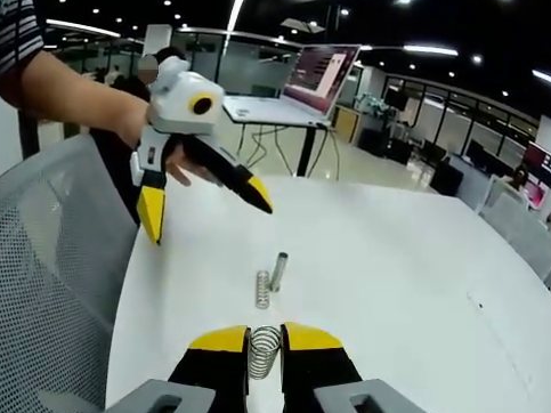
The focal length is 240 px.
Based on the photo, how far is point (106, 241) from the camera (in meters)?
0.261

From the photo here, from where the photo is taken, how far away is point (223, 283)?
28.4 centimetres

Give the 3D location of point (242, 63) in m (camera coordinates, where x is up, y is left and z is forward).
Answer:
(3.468, 0.725, 5.061)

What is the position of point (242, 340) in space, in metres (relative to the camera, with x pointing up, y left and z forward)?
(-0.056, 0.013, 0.089)

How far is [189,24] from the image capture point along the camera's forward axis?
442.9cm

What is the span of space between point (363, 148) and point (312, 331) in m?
5.655

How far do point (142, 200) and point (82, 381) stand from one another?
0.194m

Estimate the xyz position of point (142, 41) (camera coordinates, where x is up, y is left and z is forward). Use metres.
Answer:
(4.172, 3.154, 4.255)

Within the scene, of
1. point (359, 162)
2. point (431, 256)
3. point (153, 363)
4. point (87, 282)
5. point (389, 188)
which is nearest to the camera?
point (153, 363)

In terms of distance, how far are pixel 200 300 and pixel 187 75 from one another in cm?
25.0

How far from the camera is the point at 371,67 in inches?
201.64

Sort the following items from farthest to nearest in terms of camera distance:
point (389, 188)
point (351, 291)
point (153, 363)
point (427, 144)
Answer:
point (427, 144) > point (389, 188) > point (351, 291) > point (153, 363)

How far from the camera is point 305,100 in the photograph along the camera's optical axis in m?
0.704

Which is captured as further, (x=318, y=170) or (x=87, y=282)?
(x=318, y=170)

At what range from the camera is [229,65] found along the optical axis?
5.038 meters

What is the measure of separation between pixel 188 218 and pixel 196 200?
6.4cm

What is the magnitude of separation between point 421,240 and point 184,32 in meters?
6.474

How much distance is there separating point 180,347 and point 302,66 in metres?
0.874

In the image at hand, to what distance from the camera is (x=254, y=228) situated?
40.1 cm

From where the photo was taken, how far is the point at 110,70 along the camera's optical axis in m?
4.204

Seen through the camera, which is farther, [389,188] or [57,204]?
[389,188]

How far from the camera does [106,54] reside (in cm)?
397.6

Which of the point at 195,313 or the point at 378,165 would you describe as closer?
the point at 195,313
